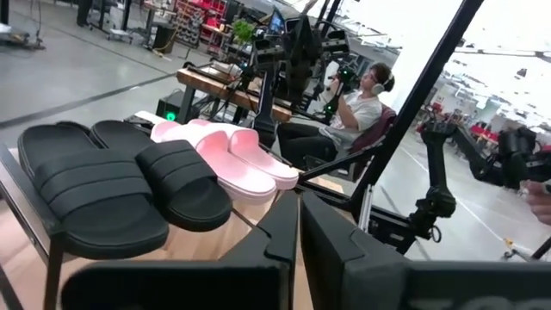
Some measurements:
Question: Camera-to-seated person at pixel (357, 102) range? Roughly is fine. Write numbers in words.
Answer: two hundred twenty-two centimetres

Question: What's the range from the camera to the surface at (479, 193)? Roughly is fine. Write numbers in words.
Answer: five hundred twenty-four centimetres

Question: the surface at (117, 39) or the surface at (196, 93) nearer to camera
Answer: the surface at (196, 93)

Question: Tell me the distance from the camera to the surface at (507, 19). Roughly is fine. Write numbers in words.
Answer: three hundred fifty-nine centimetres

Question: Judging from the image, how far is the surface at (479, 193) from the seated person at pixel (357, 102)? Roughly is fine. Write numbers in words.
Answer: four hundred fifty-four centimetres

Question: Need depth of the surface at (317, 139) from the camera. Roughly is fine. Write numbers in words.
Answer: two hundred thirty-seven centimetres

Question: The surface at (15, 47) is how far from the camera? Roughly is fine. Write numbers in words.
Answer: three hundred thirty-five centimetres

